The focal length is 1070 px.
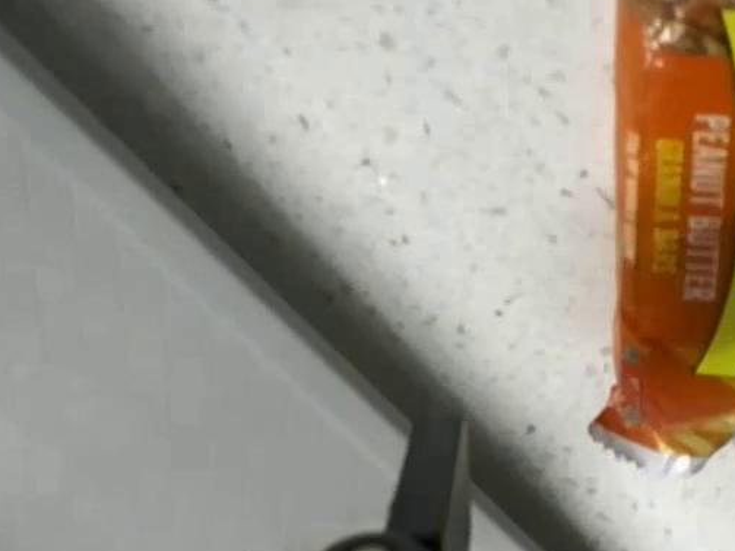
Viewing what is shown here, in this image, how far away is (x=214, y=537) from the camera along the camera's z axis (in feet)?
0.870

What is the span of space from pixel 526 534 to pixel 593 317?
0.067 metres

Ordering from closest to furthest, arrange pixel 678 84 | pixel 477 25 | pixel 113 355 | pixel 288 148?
1. pixel 678 84
2. pixel 477 25
3. pixel 288 148
4. pixel 113 355

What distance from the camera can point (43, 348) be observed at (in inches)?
9.40

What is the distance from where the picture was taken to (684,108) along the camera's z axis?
15.5cm

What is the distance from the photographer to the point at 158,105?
0.202m

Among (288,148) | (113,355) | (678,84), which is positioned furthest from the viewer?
(113,355)

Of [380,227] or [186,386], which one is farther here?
[186,386]

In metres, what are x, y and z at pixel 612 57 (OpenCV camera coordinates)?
(0.042, -0.037, 0.178)

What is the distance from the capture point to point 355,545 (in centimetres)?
11.6

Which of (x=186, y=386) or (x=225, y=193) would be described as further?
(x=186, y=386)

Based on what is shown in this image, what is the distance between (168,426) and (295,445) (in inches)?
1.10

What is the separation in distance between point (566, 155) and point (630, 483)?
85 millimetres

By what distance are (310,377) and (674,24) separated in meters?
0.098

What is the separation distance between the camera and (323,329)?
0.225 meters

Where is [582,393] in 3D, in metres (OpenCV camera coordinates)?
(0.046, 0.025, 0.222)

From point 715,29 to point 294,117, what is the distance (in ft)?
0.262

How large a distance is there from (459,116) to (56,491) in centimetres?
13.9

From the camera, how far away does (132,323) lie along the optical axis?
0.756 ft

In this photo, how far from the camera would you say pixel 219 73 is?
0.642 feet

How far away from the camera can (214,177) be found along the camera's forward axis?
20.9 cm

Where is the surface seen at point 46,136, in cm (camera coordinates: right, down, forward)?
(-5.1, -2.2, 18.8)

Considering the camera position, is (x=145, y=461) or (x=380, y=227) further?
(x=145, y=461)
